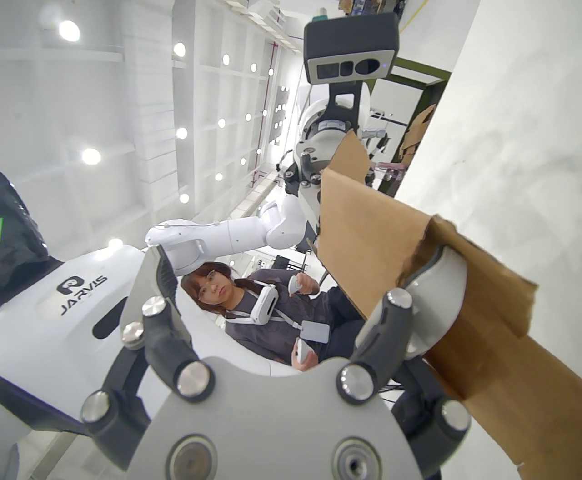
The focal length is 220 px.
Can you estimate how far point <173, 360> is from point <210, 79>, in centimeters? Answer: About 574.2 centimetres, straight-line.
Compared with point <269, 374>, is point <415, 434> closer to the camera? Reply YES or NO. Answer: YES.
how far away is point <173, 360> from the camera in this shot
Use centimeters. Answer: Approximately 6.3 centimetres.
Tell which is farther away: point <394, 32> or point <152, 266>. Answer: Point <394, 32>.
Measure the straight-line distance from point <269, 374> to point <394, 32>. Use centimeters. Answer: Around 46.3 centimetres, point to point.
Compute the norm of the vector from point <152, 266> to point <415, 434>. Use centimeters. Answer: They're about 11.8 centimetres apart.
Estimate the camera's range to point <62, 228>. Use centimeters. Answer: 315.4 centimetres.
